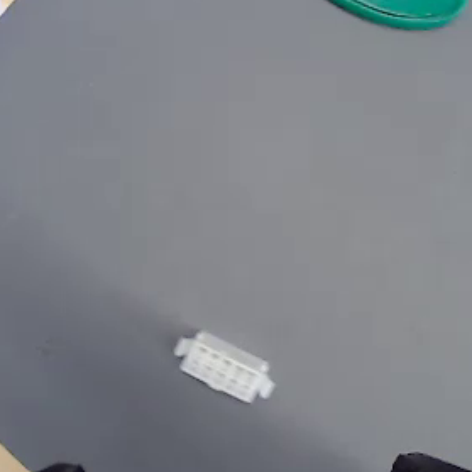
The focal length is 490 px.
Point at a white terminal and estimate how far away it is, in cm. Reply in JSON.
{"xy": [222, 366], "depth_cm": 13.4}
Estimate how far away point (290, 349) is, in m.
0.154
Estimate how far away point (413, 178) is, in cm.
16.0
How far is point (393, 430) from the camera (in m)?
0.147
